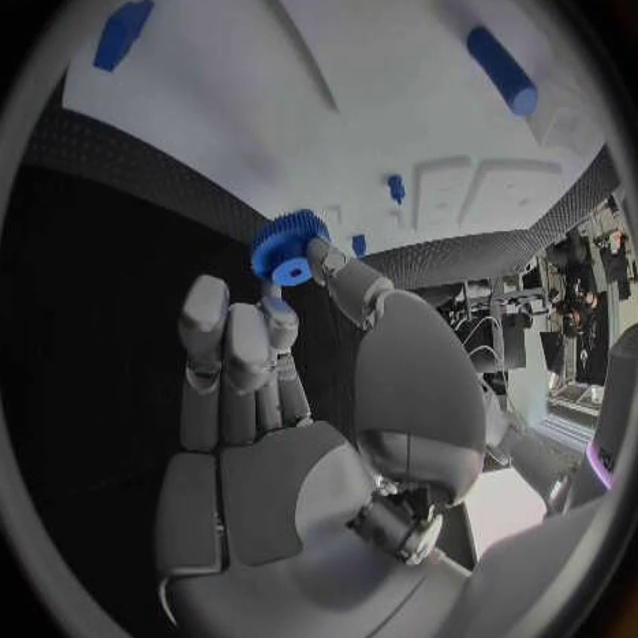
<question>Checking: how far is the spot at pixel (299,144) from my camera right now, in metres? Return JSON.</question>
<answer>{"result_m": 0.110}</answer>
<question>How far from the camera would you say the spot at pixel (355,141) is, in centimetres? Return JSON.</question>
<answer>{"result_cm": 11.0}</answer>
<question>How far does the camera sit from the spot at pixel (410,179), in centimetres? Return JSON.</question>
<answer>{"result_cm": 14.4}</answer>
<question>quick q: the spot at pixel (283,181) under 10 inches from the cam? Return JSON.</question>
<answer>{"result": true}</answer>
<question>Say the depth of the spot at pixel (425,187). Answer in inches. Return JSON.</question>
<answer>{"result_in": 5.6}</answer>
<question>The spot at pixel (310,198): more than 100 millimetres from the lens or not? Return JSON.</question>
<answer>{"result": true}</answer>
